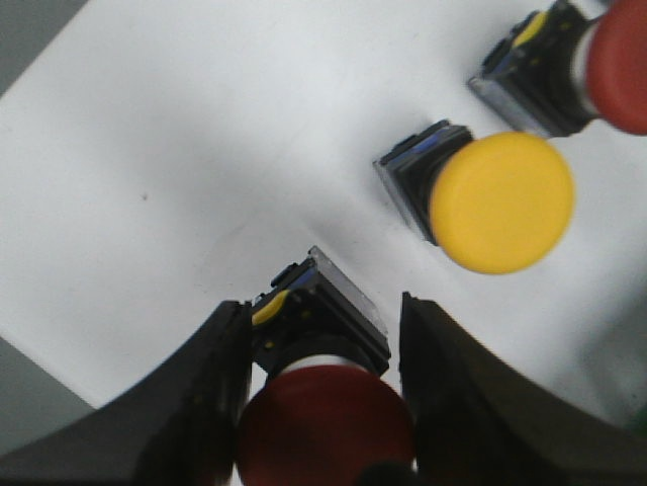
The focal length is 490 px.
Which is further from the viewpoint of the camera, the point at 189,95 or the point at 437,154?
the point at 189,95

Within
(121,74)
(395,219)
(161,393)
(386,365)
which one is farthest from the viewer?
(395,219)

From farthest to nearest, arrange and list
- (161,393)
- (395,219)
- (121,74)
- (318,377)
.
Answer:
(395,219) → (121,74) → (318,377) → (161,393)

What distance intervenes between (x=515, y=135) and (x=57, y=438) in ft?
0.381

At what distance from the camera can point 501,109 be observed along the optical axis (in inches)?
7.62

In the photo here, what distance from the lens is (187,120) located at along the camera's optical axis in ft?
0.625

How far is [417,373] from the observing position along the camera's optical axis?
11.7 cm

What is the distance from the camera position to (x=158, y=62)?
18.5 cm

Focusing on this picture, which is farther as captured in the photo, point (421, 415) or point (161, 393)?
point (421, 415)

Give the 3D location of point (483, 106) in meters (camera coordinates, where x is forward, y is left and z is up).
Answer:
(0.202, -0.065, 0.046)

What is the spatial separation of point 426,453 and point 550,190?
0.072 metres

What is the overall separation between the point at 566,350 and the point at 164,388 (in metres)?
0.202

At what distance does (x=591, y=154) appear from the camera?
0.688 feet

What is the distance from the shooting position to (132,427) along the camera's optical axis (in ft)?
0.223

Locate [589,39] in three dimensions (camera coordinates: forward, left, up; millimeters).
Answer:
(127, -67, 46)

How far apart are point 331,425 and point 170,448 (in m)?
0.040

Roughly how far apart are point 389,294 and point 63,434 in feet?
0.525

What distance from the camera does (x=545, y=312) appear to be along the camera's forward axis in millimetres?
222

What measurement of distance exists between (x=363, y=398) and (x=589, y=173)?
0.526 feet

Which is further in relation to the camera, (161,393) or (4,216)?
(4,216)

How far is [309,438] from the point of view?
0.324 ft

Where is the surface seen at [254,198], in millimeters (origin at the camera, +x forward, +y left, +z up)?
(199, 28, 9)

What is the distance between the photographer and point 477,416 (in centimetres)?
8.0
